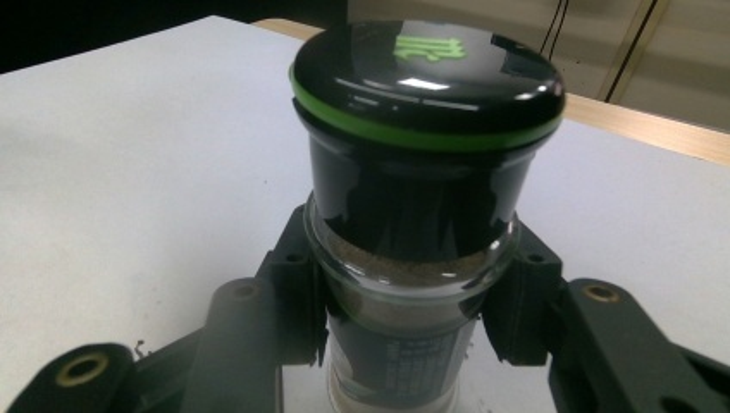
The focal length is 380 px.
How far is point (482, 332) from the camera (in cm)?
15.7
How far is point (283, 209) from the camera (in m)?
0.214
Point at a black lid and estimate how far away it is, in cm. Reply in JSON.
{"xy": [422, 85], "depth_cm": 4.0}
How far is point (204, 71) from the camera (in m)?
0.360
